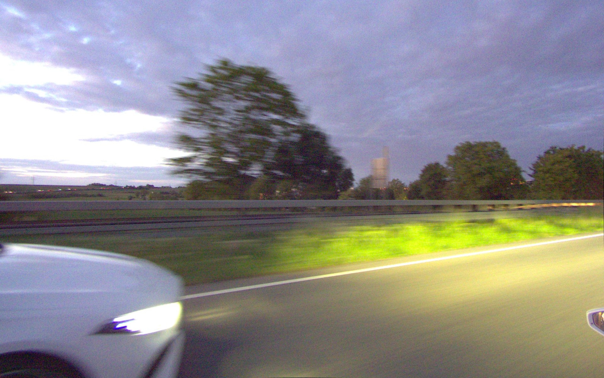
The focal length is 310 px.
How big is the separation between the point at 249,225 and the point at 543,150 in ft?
193

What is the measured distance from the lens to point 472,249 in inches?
312

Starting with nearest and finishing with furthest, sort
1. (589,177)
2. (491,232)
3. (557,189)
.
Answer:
1. (491,232)
2. (557,189)
3. (589,177)

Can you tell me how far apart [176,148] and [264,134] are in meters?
6.80

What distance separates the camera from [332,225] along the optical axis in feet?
29.6

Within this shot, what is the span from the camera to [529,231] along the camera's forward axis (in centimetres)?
1082

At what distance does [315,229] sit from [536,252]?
221 inches

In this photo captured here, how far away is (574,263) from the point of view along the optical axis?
668 centimetres

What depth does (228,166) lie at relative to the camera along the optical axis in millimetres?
21170

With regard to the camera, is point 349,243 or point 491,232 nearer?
point 349,243

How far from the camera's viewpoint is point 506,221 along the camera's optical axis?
41.3 ft

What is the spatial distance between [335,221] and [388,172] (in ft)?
60.8

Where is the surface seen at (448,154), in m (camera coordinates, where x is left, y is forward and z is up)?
(-24.50, 52.76, 6.03)

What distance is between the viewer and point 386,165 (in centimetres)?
2690

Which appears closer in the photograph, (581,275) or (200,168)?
(581,275)

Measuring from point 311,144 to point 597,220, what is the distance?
16.4 m

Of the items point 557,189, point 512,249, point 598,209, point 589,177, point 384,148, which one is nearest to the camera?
point 512,249

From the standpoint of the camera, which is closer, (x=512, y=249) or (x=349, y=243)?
(x=349, y=243)

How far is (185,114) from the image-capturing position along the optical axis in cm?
1925

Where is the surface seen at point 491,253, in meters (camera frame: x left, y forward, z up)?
(-4.64, 7.67, -1.48)

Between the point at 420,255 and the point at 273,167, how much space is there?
16996mm

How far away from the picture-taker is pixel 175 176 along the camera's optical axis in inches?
775

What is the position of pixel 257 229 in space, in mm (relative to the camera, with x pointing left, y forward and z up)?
(1222, 8064, -959)
